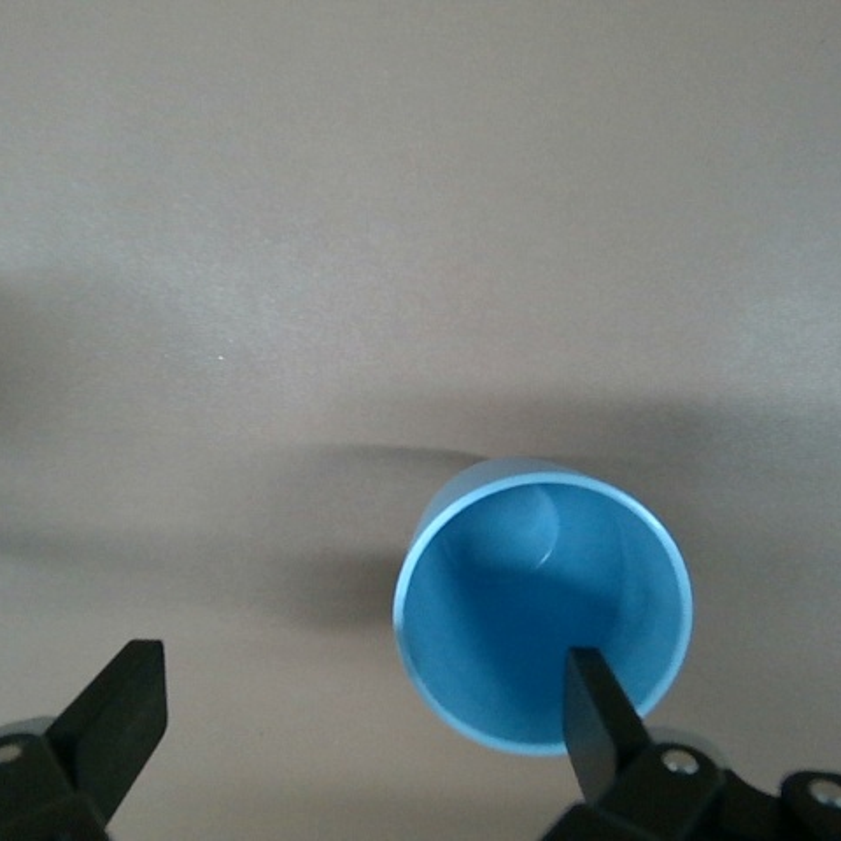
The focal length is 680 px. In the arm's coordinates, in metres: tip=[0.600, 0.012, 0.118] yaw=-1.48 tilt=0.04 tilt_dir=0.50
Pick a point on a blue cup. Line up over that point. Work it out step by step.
Blue cup: pixel (533, 561)
Where the gripper would land: (390, 560)
Offset right in the image ≈ 0.060 m
Offset up in the image ≈ -0.001 m
Image right, in the arm's axes = (cos(yaw), sin(yaw)) = (cos(-1.48), sin(-1.48)) = (0.091, -0.996)
Image up, in the arm's axes = (-sin(yaw), cos(yaw)) = (0.996, 0.091)
Move = offset right · image right + offset up · image up = 0.060 · (0.091, -0.996) + (-0.001) · (0.996, 0.091) = (0.004, -0.060) m
New position = tip + move = (0.600, 0.012) + (0.004, -0.060) = (0.604, -0.048) m
Length of the move = √(0.004² + (-0.060)²) = 0.060 m
Already lined up (within 0.02 m)? 0.060 ≥ 0.02, so no
